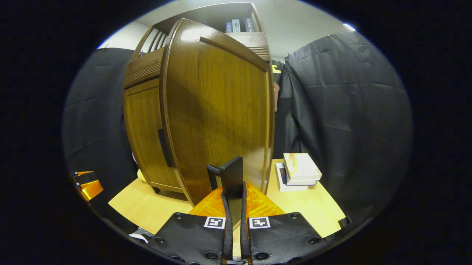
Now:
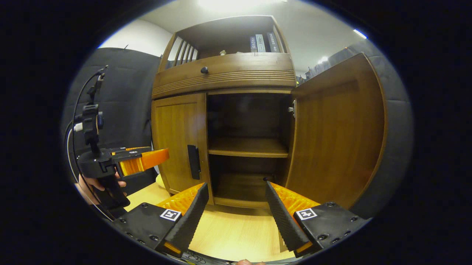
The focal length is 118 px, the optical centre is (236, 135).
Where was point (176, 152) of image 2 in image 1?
[149, 141]
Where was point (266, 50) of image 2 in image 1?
[241, 31]
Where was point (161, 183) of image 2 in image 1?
[142, 178]
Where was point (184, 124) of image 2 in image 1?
[153, 109]
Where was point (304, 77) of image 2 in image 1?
[283, 62]
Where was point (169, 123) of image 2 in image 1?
[140, 111]
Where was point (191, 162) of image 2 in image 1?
[164, 149]
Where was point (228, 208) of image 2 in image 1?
hidden
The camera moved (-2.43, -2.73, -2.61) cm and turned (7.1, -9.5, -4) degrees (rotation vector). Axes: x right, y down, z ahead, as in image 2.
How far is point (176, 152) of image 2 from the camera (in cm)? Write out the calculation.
In image 1: (149, 141)
Lens distortion: too large to triangulate
Depth by eye ≈ 40.8 cm
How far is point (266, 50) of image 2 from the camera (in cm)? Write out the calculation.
In image 1: (241, 31)
Lens distortion: too large to triangulate
Depth by eye ≈ 39.4 cm
